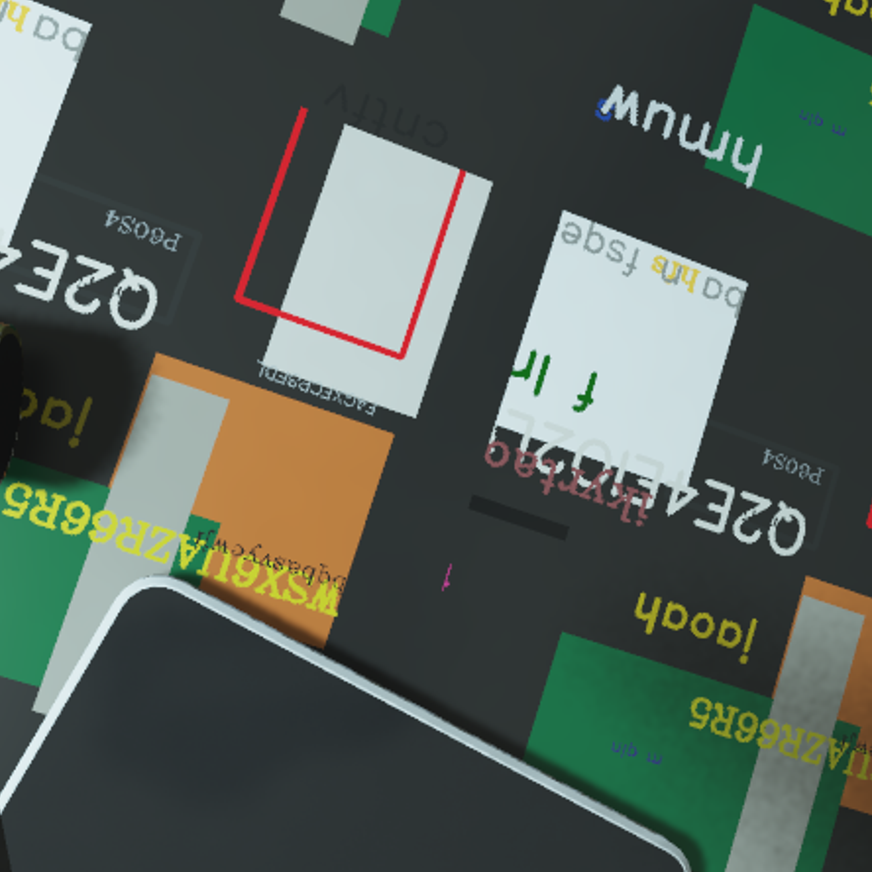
> Please state the horizontal and vertical adjustment that aligns the gripper's axis with point [419, 305]. Measure in centimetres. Round it. Write numbers in words.
One centimetre to the left, three centimetres up.
> Give me the in-plane correction for aiming the gripper at point [527, 42]. Measure in centimetres. Round it. Write numbers in words.
One centimetre to the right, eight centimetres up.
> how far ahead of the gripper tips is point [128, 0] along its axis
Measure in centimetres. Round it. Write numbers in words.
Sixteen centimetres.
